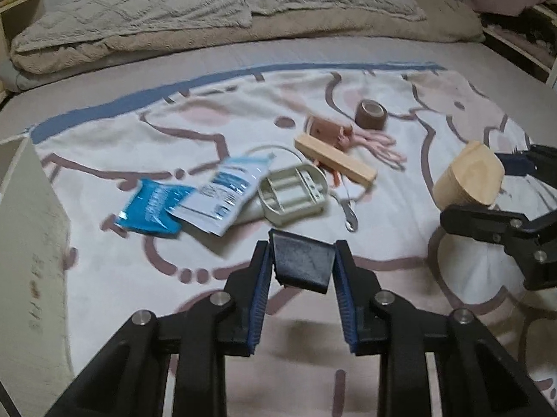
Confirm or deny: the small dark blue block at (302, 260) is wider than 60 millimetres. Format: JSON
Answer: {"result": false}
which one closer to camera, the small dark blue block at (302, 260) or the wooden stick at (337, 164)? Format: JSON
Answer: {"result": "small dark blue block"}
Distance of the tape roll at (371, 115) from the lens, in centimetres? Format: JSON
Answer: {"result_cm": 32.7}
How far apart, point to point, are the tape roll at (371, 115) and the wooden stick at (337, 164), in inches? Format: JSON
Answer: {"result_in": 4.2}
